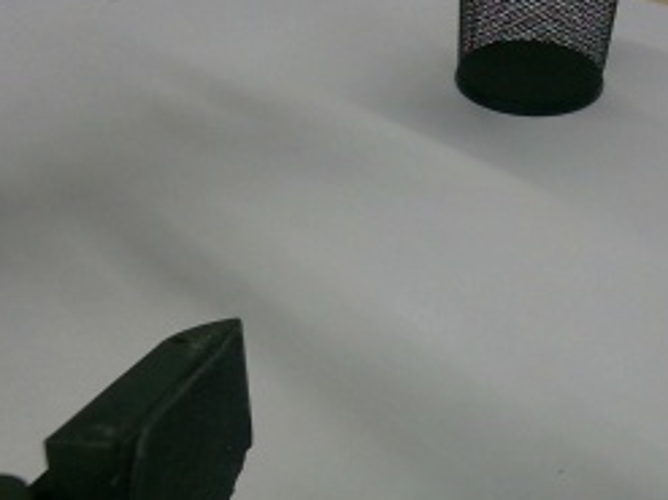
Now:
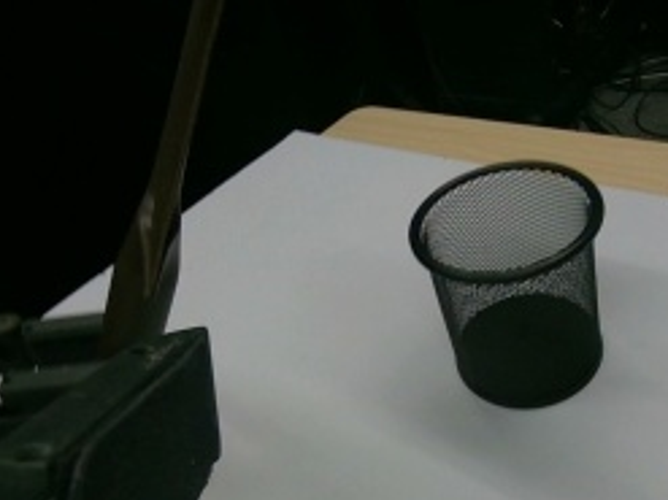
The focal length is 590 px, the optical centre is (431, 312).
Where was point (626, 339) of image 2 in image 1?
[628, 87]
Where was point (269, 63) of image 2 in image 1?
out of view
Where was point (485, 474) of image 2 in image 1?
[470, 152]
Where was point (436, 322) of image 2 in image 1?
[439, 53]
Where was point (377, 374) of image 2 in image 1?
[370, 76]
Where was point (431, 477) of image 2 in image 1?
[413, 146]
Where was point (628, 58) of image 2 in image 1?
hidden
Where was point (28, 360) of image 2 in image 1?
out of view
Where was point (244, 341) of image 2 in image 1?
[232, 38]
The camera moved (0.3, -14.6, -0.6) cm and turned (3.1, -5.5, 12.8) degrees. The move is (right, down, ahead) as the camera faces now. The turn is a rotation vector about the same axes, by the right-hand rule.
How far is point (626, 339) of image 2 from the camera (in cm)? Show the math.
In image 1: (628, 87)
Lens distortion: small
Corrected for the turn = (628, 87) rotated by (-3.1, 5.5, -12.8) degrees = (635, 71)
Parallax in y = 71 − 339 = -268 px
Pixels from centre = 71 − 312 = -241 px
Depth = (focal length × move down − pixels from centre × move ahead) ÷ parallax = (590 × (-14.6) − (-241) × (-0.6)) ÷ (-268) = (-8614 − 144.6) ÷ (-268) = -8758.6 ÷ (-268) = 32.7 cm
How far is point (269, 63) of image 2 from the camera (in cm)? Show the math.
In image 1: out of view, so can't triangulate
Depth ≈ 146.6 cm
